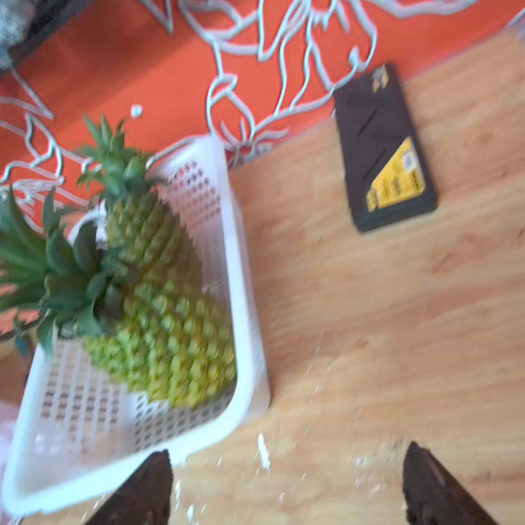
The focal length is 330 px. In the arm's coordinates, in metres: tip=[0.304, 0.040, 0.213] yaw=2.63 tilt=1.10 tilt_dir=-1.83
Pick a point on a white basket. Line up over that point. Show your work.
White basket: pixel (89, 430)
Going straight down, the gripper lands at: (406, 496)
Error right in the picture ≈ -0.323 m
Error up in the picture ≈ 0.057 m
Picture right, in the arm's axes = (cos(yaw), sin(yaw)) = (cos(2.63), sin(2.63)) = (-0.872, 0.490)
Picture up, in the arm's axes = (-sin(yaw), cos(yaw)) = (-0.490, -0.872)
Move = error right * picture right + error up * picture up = -0.323 * (-0.872, 0.490) + 0.057 * (-0.490, -0.872) = (0.254, -0.208) m
New position = tip + move = (0.304, 0.040) + (0.254, -0.208) = (0.558, -0.168) m
Distance to move = sqrt(0.254^2 + (-0.208)^2) = 0.328 m
Lined up before moving (within 0.02 m)? 0.328 >= 0.02, so no
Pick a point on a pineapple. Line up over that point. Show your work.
Pineapple: pixel (147, 231)
Going straight down, the gripper lands at: (406, 496)
Error right in the picture ≈ -0.228 m
Error up in the picture ≈ 0.241 m
Picture right, in the arm's axes = (cos(yaw), sin(yaw)) = (cos(2.63), sin(2.63)) = (-0.872, 0.490)
Picture up, in the arm's axes = (-sin(yaw), cos(yaw)) = (-0.490, -0.872)
Move = error right * picture right + error up * picture up = -0.228 * (-0.872, 0.490) + 0.241 * (-0.490, -0.872) = (0.081, -0.322) m
New position = tip + move = (0.304, 0.040) + (0.081, -0.322) = (0.385, -0.282) m
Distance to move = sqrt(0.081^2 + (-0.322)^2) = 0.332 m
Lined up before moving (within 0.02 m)? 0.332 >= 0.02, so no
